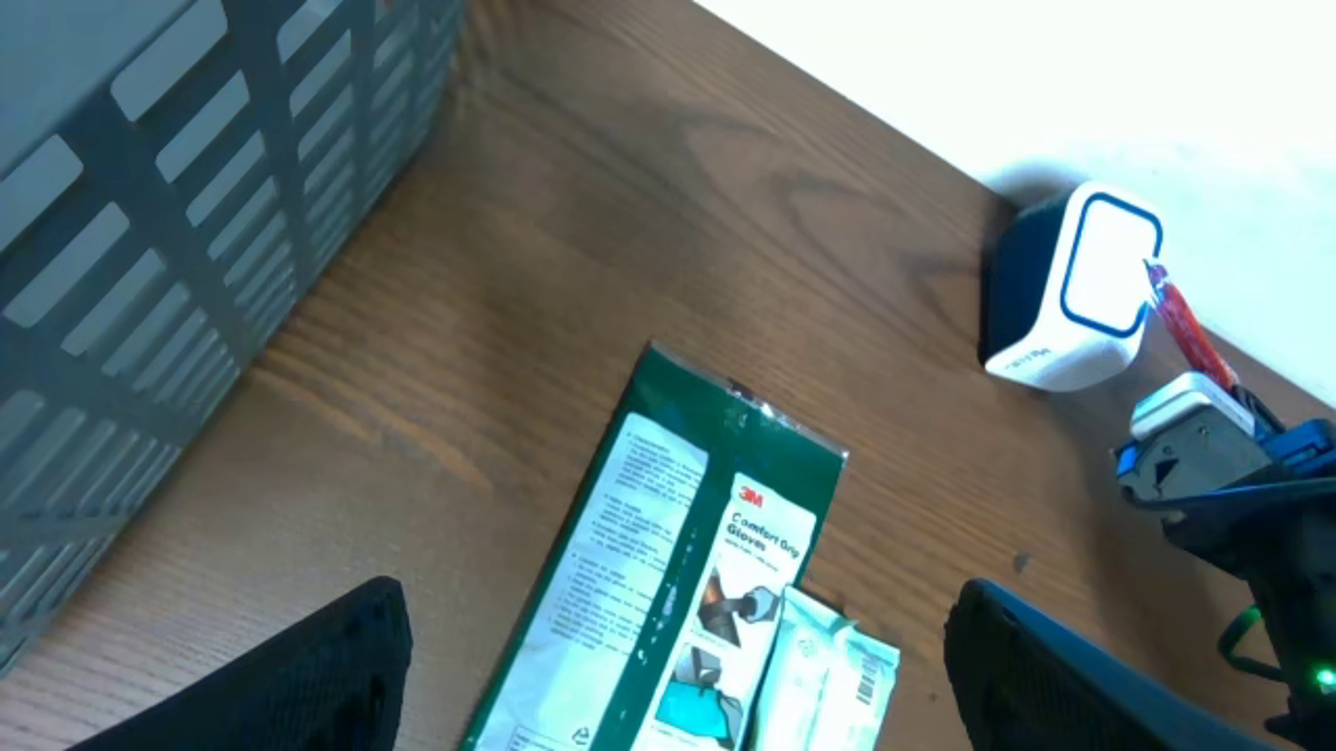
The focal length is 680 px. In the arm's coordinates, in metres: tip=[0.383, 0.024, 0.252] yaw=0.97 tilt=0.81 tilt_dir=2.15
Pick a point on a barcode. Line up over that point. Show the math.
Barcode: pixel (869, 660)
Spot straight below the gripper: (465, 579)
Gap right in the picture ≈ 0.222 m
Gap up in the picture ≈ -0.042 m
Picture right, in the arm's axes = (cos(yaw), sin(yaw)) = (cos(0.97), sin(0.97)) = (0.565, 0.825)
Picture up, in the arm's axes = (-sin(yaw), cos(yaw)) = (-0.825, 0.565)
Move = gap right × picture right + gap up × picture up = 0.222 × (0.565, 0.825) + (-0.042) × (-0.825, 0.565) = (0.160, 0.159) m
Goal = tip + move = (0.383, 0.024) + (0.160, 0.159) = (0.543, 0.183) m
Distance to move = √(0.160² + 0.159²) = 0.226 m
Lined up to begin with (within 0.02 m)? 0.226 ≥ 0.02, so no
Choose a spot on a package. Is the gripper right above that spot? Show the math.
Package: pixel (637, 649)
Spot straight below the gripper: (465, 579)
Gap right in the picture ≈ 0.084 m
Gap up in the picture ≈ -0.032 m
Picture right, in the arm's axes = (cos(yaw), sin(yaw)) = (cos(0.97), sin(0.97)) = (0.565, 0.825)
Picture up, in the arm's axes = (-sin(yaw), cos(yaw)) = (-0.825, 0.565)
Move = gap right × picture right + gap up × picture up = 0.084 × (0.565, 0.825) + (-0.032) × (-0.825, 0.565) = (0.074, 0.051) m
Goal = tip + move = (0.383, 0.024) + (0.074, 0.051) = (0.457, 0.075) m
Distance to move = √(0.074² + 0.051²) = 0.090 m
Lined up (within 0.02 m)? 0.090 ≥ 0.02, so no
